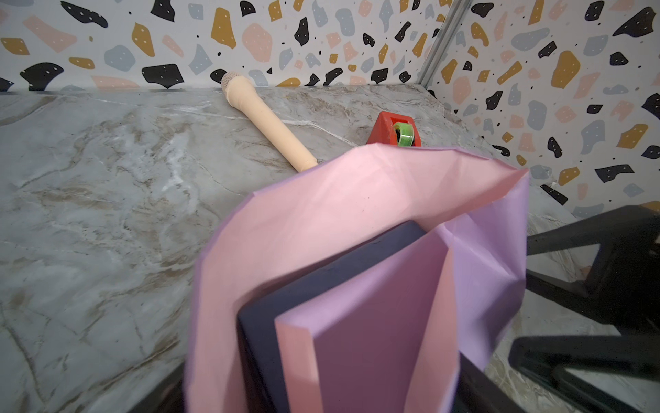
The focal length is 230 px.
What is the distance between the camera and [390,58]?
0.607m

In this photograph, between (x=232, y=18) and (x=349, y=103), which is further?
(x=349, y=103)

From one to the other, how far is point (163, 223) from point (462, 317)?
0.933 ft

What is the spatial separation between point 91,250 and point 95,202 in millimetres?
57

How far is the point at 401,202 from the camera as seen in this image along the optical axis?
0.462ft

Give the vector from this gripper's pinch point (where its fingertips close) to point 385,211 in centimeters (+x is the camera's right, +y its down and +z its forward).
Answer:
(3.7, -5.5, 4.4)

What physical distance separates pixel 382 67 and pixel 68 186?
2.160 feet

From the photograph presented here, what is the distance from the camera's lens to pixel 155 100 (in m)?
0.364

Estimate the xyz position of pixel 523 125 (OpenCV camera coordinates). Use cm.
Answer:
(46.9, -20.6, 54.5)

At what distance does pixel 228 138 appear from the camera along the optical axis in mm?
352

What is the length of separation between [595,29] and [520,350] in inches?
25.88

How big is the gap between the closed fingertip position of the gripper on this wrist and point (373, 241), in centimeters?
6.3

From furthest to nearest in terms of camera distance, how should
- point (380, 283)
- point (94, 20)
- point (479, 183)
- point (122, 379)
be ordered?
point (94, 20), point (122, 379), point (479, 183), point (380, 283)

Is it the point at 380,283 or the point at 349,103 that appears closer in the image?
the point at 380,283

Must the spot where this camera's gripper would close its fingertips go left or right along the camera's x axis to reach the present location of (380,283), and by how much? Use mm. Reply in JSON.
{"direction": "right", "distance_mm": 25}

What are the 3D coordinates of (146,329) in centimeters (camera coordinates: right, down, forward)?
(-15.2, 8.8, 19.6)

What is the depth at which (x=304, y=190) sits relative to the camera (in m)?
0.105

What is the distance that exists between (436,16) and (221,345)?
2.599 ft

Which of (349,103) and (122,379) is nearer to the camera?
(122,379)

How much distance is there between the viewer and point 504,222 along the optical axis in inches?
4.65

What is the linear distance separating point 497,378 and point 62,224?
0.466 meters

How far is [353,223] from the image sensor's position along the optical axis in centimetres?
12.9

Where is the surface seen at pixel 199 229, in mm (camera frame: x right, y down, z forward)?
(-141, 11, 258)

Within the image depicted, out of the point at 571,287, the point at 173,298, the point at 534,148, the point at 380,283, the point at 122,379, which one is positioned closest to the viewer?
the point at 380,283

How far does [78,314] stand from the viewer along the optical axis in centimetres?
19.1

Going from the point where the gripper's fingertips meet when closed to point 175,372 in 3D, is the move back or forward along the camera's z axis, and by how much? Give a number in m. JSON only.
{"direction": "back", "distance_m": 0.020}

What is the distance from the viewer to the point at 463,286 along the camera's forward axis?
0.367 feet
